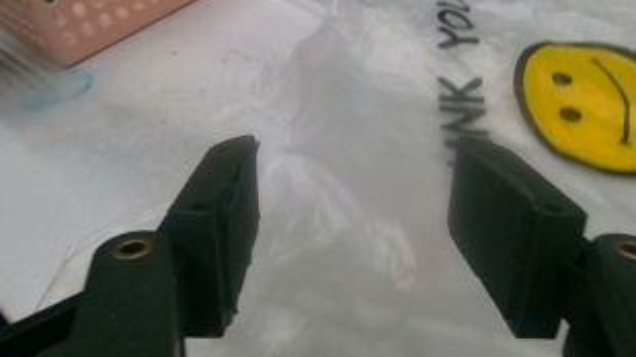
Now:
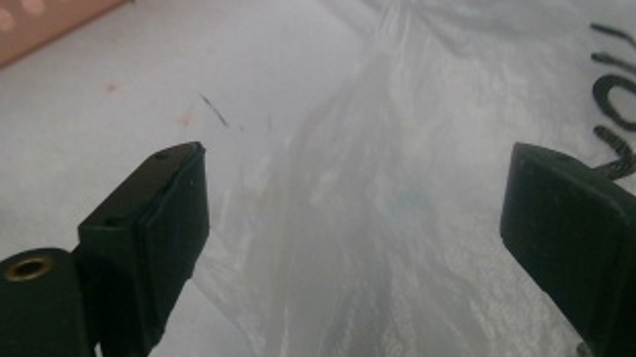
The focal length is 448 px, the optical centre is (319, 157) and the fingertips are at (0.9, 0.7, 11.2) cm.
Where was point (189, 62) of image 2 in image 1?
[219, 37]
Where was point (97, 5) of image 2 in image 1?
[154, 16]
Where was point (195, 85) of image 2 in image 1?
[226, 45]
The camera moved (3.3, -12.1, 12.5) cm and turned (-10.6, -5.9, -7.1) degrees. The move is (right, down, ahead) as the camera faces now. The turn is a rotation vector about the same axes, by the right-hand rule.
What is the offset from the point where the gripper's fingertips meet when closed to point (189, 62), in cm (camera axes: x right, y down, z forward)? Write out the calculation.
Match in image 1: (219, 37)
Lens distortion: small
Corrected for the turn = (219, 37) rotated by (10.6, 5.9, 7.1) degrees = (283, -64)
Disparity in y = -64 - 62 = -126 px
Pixels from centre = -64 - 157 = -221 px
Depth = (focal length * move down - pixels from centre * move ahead) / disparity = (448 * (-12.1) - (-221) * 12.5) / (-126) = (-5420.8 - (-2762.5)) / (-126) = -2658.3 / (-126) = 21.1 cm
Right of the camera = (x - centre x) * depth / focal length = (189 - 319) * 21.1 / 448 = -6.1 cm
Down from the camera = (y - centre y) * depth / focal length = (62 - 157) * 21.1 / 448 = -4.5 cm
Offset = (right, down, depth) - fingertips = (-6.1, -4.5, 21.1) - (0.9, 0.7, 11.2) = (-7.0, -5.2, 9.9) cm
Between the fingers? no
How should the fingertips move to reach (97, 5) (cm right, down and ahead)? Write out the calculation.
Match in image 1: (154, 16)
Lens distortion: small
Corrected for the turn = (154, 16) rotated by (10.6, 5.9, 7.1) degrees = (218, -94)
Disparity in x = 218 - 97 = 121 px
Pixels from centre = 218 - 319 = -101 px
Depth = (focal length * move right - pixels from centre * move ahead) / disparity = (448 * 3.3 - (-101) * 12.5) / 121 = (1478.4 - (-1262.5)) / 121 = 2740.9 / 121 = 22.7 cm
Right of the camera: about -11.3 cm
Down from the camera: about -7.8 cm
Offset = (right, down, depth) - fingertips = (-11.3, -7.8, 22.7) - (0.9, 0.7, 11.2) = (-12.2, -8.5, 11.5) cm
Between the fingers? no
